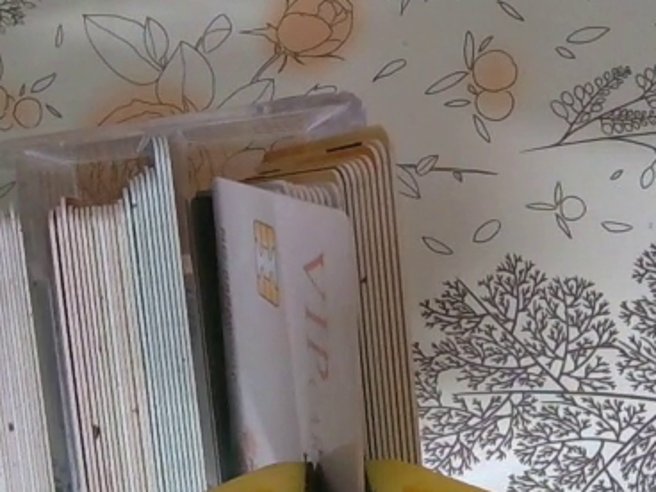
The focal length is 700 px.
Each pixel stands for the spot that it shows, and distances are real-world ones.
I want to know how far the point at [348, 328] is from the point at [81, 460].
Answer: 3.0 in
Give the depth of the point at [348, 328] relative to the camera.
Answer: 3.4 in
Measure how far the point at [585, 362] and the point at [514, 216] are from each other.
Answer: 1.5 in
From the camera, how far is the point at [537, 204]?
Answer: 6.4 in
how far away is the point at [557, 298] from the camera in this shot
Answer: 6.5 in
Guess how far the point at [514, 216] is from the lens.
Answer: 6.5 in
